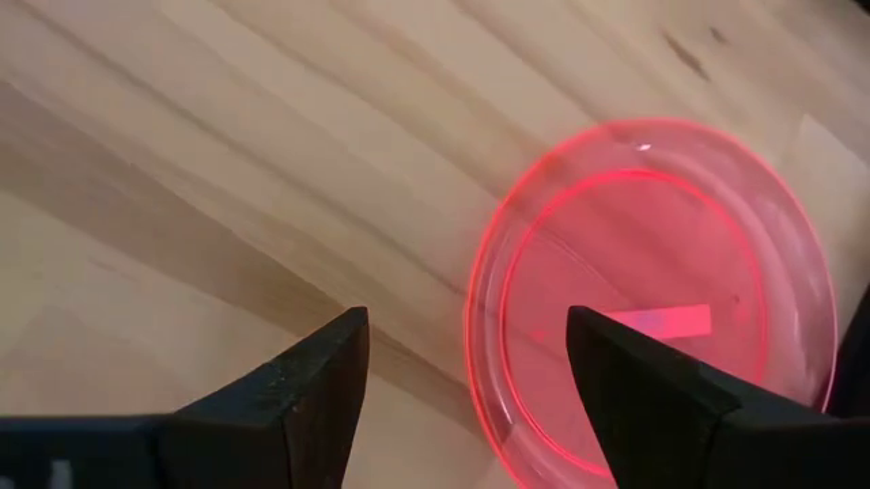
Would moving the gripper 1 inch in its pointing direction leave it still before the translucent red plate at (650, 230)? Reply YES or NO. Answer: YES.
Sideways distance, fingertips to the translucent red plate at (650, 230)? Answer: Right by 3.0 inches.
